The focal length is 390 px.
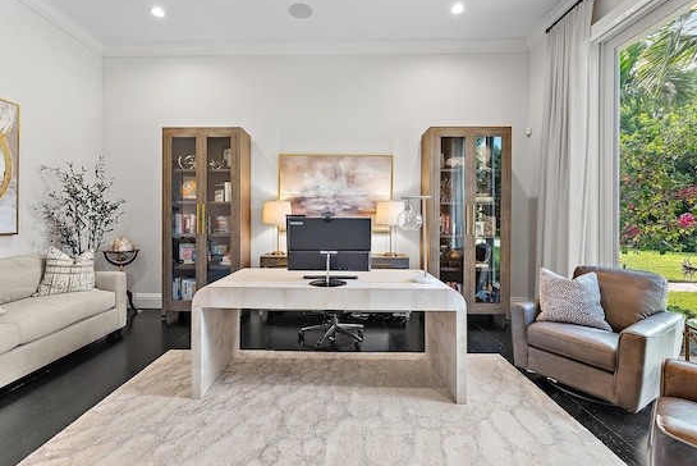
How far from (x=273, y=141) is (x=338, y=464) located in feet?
12.2

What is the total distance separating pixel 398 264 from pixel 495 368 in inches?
61.3

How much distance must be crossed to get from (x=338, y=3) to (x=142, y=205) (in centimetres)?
319

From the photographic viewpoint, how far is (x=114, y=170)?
4.64 metres

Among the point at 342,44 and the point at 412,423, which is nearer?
the point at 412,423

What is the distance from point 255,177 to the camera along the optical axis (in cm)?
466

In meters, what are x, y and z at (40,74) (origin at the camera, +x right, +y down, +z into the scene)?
(-3.04, -1.56, 3.71)

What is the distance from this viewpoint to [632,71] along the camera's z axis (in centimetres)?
329

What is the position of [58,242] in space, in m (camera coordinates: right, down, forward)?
(-3.06, 0.10, 4.01)

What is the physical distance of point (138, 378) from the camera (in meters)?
2.67

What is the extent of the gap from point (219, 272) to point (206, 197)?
839 millimetres

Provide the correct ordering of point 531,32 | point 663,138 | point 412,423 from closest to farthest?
point 412,423, point 663,138, point 531,32

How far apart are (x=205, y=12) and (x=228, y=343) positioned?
10.8 feet

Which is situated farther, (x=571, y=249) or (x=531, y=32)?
(x=531, y=32)

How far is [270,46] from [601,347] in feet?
14.4

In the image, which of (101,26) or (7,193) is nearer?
(7,193)

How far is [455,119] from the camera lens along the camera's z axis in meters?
4.67

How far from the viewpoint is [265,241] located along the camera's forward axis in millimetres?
4678

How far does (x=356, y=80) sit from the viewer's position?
464 cm

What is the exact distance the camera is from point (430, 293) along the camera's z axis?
2347mm

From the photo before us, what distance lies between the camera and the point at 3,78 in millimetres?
3308

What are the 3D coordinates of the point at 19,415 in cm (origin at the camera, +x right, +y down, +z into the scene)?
(-186, 103, 216)

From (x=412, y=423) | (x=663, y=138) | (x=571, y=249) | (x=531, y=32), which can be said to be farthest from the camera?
(x=531, y=32)
